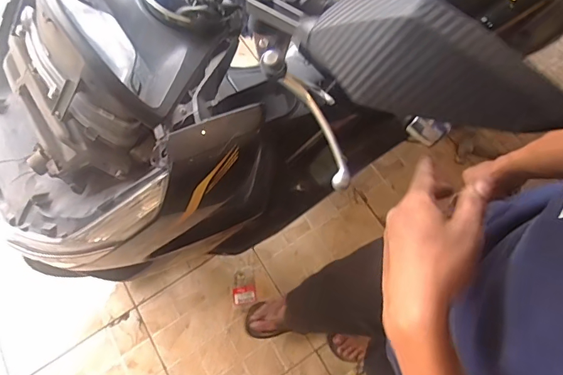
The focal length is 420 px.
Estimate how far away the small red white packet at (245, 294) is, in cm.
135.8
